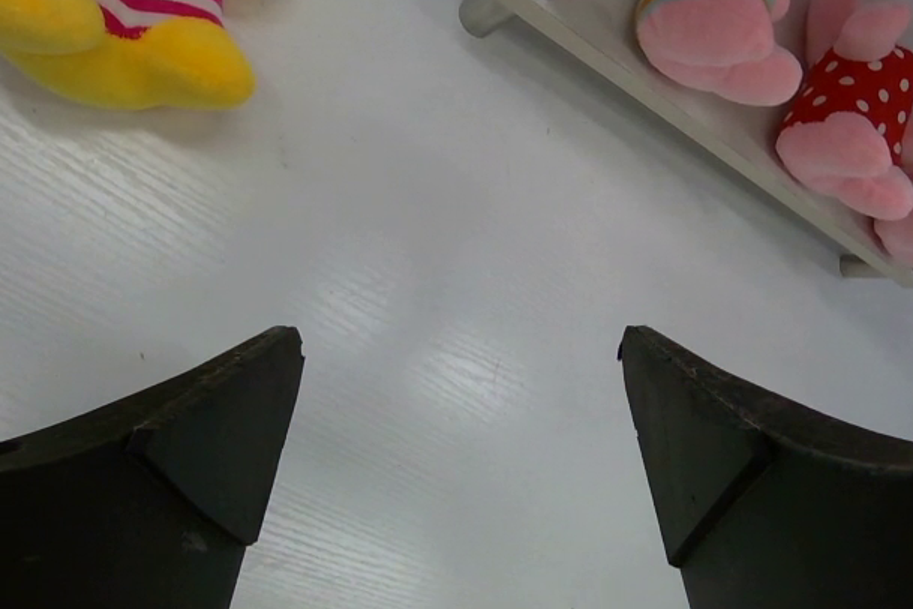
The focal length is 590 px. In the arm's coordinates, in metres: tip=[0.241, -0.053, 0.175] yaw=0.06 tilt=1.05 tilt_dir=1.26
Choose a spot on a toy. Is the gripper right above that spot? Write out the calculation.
Toy: at (711, 6)
Going straight down, the gripper lands at: (290, 323)
Offset right in the image ≈ 0.153 m
Offset up in the image ≈ 0.144 m
Image right, in the arm's axes = (cos(yaw), sin(yaw)) = (cos(0.06), sin(0.06)) = (0.998, 0.060)
Image up, in the arm's axes = (-sin(yaw), cos(yaw)) = (-0.060, 0.998)
Move = offset right × image right + offset up × image up = 0.153 × (0.998, 0.060) + 0.144 × (-0.060, 0.998) = (0.144, 0.153) m
New position = tip + move = (0.241, -0.053) + (0.144, 0.153) = (0.385, 0.100) m
Length of the move = √(0.144² + 0.153²) = 0.210 m
Lined up (within 0.02 m)? 0.210 ≥ 0.02, so no
